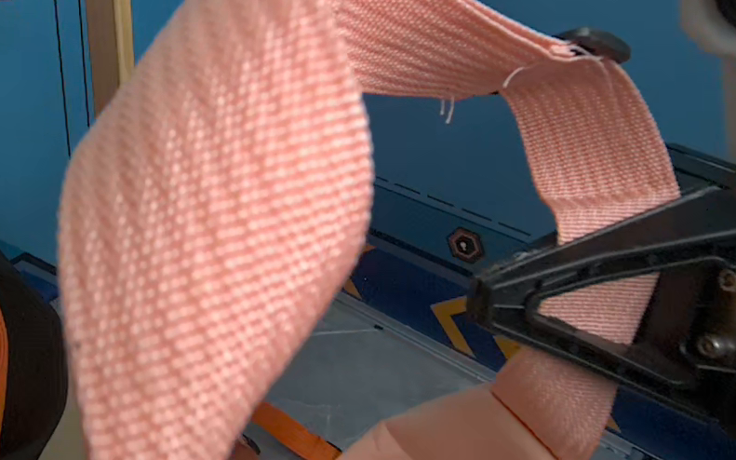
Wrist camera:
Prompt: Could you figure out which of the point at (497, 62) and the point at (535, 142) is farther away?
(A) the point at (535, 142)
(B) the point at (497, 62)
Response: A

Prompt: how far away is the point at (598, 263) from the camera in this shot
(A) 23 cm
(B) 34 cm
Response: A

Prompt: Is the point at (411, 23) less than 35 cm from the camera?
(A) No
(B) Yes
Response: B

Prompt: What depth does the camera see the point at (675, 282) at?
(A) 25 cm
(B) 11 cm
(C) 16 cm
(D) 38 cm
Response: A

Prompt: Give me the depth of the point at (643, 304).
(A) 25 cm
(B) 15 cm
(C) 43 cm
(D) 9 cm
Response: A

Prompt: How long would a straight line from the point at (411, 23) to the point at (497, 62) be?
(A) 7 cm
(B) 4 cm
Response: B

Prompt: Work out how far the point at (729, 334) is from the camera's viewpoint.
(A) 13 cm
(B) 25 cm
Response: B

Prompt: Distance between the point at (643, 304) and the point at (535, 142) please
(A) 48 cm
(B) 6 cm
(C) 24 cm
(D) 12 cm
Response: B

